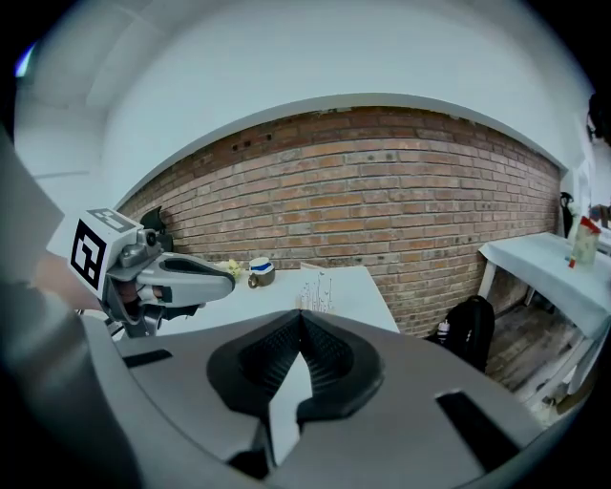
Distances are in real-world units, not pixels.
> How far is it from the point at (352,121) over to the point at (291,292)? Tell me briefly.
Estimated: 74.3 cm.
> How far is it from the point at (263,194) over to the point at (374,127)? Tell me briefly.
Estimated: 59.9 cm.
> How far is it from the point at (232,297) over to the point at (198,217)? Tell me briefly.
Estimated: 62.6 cm.
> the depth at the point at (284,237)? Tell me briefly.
70.5 cm.
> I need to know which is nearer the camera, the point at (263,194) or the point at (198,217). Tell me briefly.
Closer: the point at (263,194)
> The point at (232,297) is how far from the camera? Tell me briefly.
It's 45.2 cm away.
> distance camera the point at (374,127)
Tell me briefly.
Approximately 50.3 cm.
